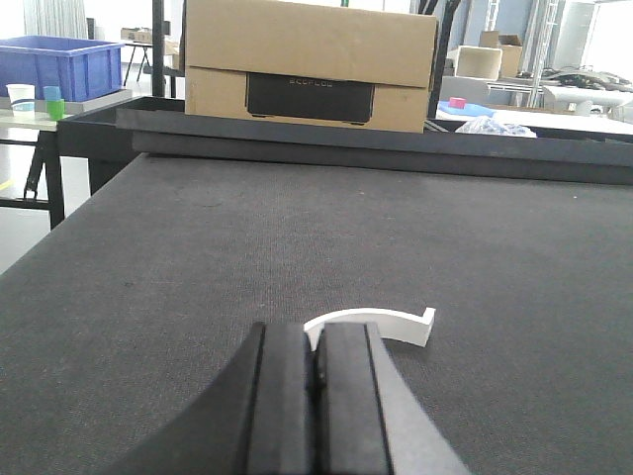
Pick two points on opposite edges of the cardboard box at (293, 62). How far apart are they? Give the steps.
Actual size ≈ 45.3 cm
Edge pixels: (187, 53), (429, 74)
Size in pixels = √((429 − 187)² + (74 − 53)²) = 243 px
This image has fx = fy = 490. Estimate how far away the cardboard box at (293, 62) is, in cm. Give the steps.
Depth = focal length × actual size ÷ size in pixels = 490 × 45.3 ÷ 243 = 91.3 cm
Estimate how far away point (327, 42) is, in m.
0.90
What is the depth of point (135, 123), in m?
0.89
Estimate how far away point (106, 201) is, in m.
0.68
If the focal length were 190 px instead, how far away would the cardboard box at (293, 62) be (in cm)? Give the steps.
Depth = focal length × actual size ÷ size in pixels = 190 × 45.3 ÷ 243 = 35.4 cm
